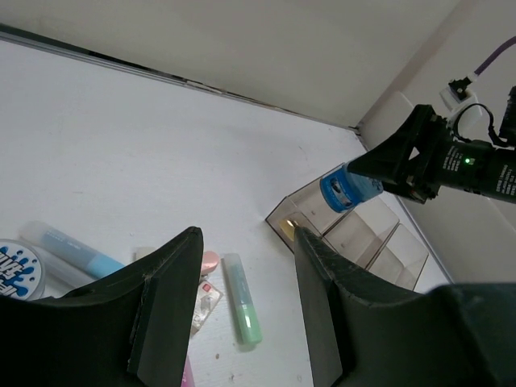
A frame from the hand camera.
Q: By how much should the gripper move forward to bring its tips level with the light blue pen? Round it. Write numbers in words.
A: Nine centimetres
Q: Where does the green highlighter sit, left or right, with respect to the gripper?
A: Left
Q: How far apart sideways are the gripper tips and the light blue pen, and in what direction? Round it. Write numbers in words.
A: Left: nineteen centimetres
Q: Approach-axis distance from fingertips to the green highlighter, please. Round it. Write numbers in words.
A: Seven centimetres
